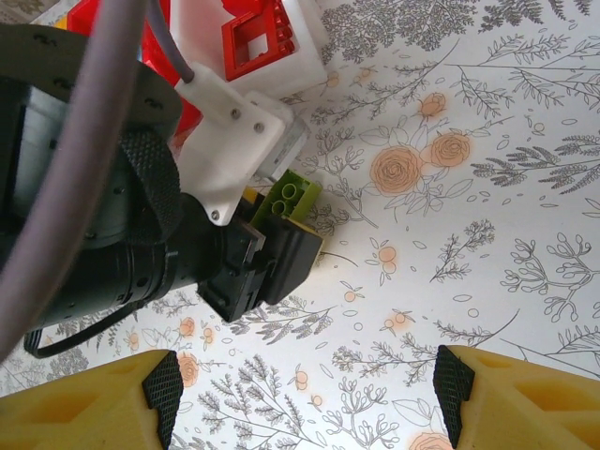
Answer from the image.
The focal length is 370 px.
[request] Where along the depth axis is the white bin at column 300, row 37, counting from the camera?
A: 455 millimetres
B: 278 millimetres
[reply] B
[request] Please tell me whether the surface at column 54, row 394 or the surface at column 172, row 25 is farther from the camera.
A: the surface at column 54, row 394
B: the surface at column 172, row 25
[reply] B
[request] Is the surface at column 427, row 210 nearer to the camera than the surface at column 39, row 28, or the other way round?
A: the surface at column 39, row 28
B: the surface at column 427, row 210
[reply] A
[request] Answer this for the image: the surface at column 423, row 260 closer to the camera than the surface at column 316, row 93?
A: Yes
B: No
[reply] A
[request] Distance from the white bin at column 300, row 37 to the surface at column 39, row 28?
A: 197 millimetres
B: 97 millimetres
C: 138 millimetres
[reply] A
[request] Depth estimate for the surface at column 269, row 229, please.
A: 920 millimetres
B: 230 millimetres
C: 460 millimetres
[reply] B
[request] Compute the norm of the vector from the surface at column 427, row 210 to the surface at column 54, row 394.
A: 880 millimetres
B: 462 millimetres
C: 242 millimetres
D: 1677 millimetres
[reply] C
